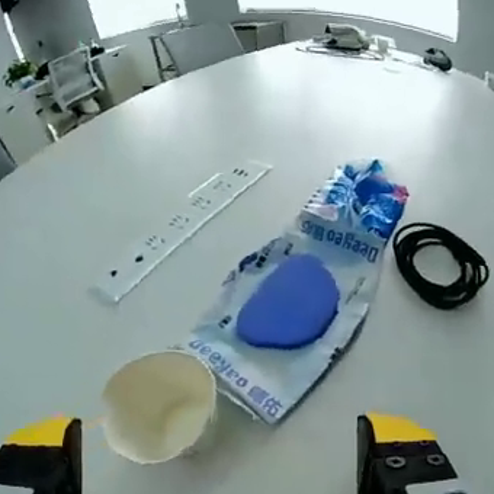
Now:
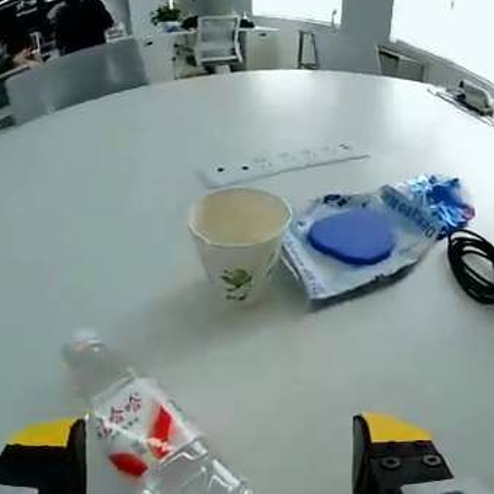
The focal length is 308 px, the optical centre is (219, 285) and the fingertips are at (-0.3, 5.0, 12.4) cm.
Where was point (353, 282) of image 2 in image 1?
[310, 376]
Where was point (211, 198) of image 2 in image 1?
[116, 379]
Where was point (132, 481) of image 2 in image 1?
out of view
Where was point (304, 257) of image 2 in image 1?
[244, 368]
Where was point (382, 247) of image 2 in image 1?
[327, 308]
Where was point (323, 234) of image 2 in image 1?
[255, 326]
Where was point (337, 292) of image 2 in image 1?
[296, 399]
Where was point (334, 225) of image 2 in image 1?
[264, 305]
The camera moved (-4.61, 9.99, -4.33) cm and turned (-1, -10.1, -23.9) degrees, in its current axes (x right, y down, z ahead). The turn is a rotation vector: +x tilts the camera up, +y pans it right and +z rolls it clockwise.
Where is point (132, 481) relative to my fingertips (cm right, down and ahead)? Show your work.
Match in image 1: out of view, so can't triangulate
Estimated depth ~ 13.4 cm
Right of the camera ~ -4.6 cm
Down from the camera ~ 10.4 cm
Offset = (right, down, depth) - fingertips = (-4.6, 10.4, 13.4) - (-0.3, 5.0, 12.4) = (-4.3, 5.4, 1.0) cm
Would closing now pinch that exact spot? no
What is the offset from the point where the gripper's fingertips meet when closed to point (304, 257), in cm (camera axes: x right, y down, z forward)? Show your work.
Match in image 1: (244, 368)
Lens distortion: small
Corrected for the turn = (244, 368) rotated by (1, 10.1, 23.9) degrees = (262, 378)
Disparity in y = 378 - 257 = 121 px
Pixels from centre = 378 - 285 = 93 px
Depth = (focal length * move down - pixels from centre * move ahead) / disparity = (308 * 9.99 - 93 * (-4.33)) / 121 = (3076.92 - (-402.69)) / 121 = 3479.61 / 121 = 28.8 cm
Right of the camera ~ 8.2 cm
Down from the camera ~ -2.7 cm
Offset = (right, down, depth) - fingertips = (8.2, -2.7, 28.8) - (-0.3, 5.0, 12.4) = (8.5, -7.7, 16.4) cm
Would closing now pinch that exact spot? no
